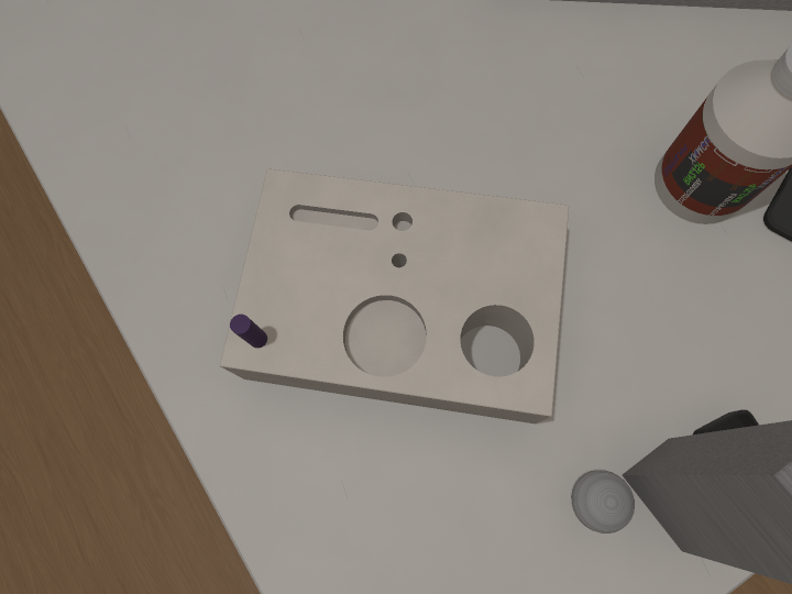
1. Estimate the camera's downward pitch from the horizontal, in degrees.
73 deg
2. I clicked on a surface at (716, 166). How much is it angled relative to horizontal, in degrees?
90 deg
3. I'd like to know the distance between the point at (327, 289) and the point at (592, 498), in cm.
20cm
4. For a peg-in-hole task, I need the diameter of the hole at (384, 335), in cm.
5cm
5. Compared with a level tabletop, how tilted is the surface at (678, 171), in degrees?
90 deg
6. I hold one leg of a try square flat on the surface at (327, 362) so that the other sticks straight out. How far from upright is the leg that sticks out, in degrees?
0 deg
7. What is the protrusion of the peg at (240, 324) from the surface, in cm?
4cm
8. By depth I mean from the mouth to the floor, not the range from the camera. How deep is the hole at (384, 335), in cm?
1cm
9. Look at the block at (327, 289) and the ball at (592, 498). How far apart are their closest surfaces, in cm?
4cm
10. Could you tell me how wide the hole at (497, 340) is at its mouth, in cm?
4cm
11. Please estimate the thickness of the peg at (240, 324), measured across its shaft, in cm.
1cm
